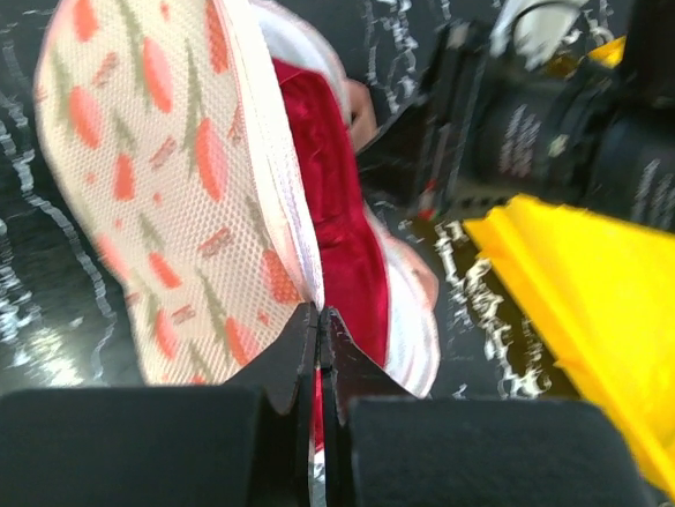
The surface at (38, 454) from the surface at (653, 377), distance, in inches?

20.9 in

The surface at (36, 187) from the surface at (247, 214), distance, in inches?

7.6 in

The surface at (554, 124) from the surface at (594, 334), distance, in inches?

11.2 in

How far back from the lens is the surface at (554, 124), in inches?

7.8 in

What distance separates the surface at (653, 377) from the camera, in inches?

17.1 in

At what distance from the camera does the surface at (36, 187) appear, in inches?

10.4 in

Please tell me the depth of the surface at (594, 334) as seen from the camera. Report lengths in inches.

16.2 in

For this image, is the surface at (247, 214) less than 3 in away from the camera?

No

